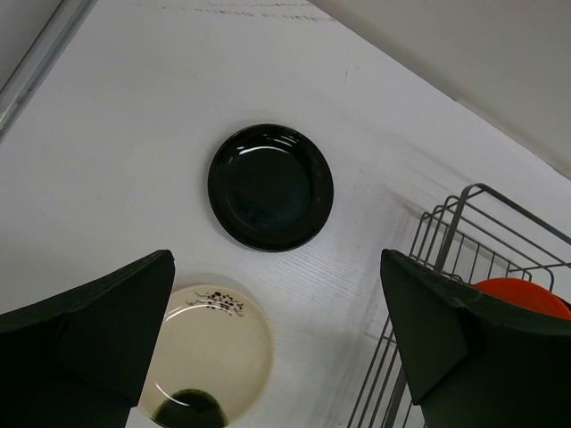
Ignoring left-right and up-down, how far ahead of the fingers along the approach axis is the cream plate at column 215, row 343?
5.2cm.
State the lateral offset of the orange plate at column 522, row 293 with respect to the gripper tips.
Right 29.0cm.
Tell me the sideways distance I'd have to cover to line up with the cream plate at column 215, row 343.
Left 7.3cm.
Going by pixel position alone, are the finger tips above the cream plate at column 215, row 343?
Yes.
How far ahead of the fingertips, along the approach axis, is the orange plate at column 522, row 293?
11.0cm.
